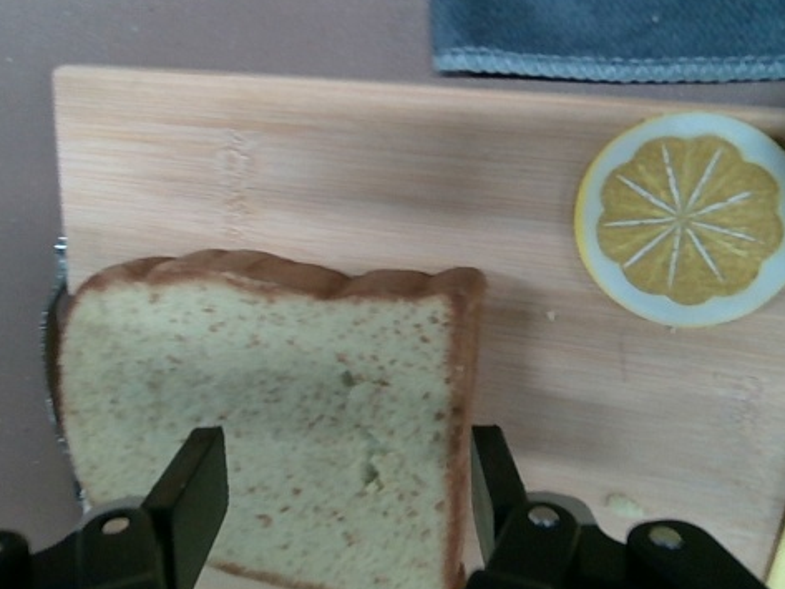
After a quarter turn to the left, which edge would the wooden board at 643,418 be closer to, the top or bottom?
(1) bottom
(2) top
2
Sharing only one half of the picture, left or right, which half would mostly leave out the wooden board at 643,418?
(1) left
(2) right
1
